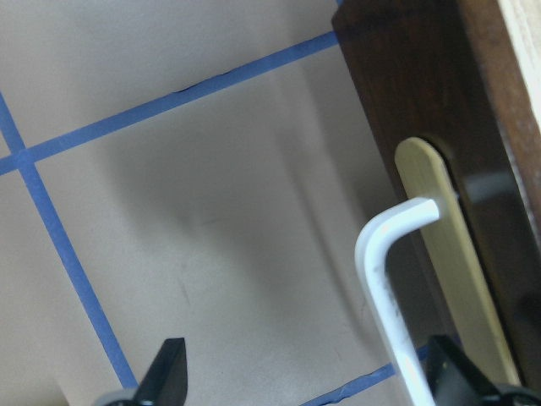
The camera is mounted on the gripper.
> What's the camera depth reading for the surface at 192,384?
0.296 metres
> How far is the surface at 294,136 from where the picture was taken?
0.287 metres
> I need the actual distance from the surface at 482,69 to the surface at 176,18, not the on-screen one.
0.212 metres
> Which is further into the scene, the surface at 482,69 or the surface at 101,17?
the surface at 101,17
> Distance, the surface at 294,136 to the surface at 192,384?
0.200 metres
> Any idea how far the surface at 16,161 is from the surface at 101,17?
0.111 metres
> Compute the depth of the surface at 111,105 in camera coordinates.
0.267 metres
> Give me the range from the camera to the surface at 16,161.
0.261 metres
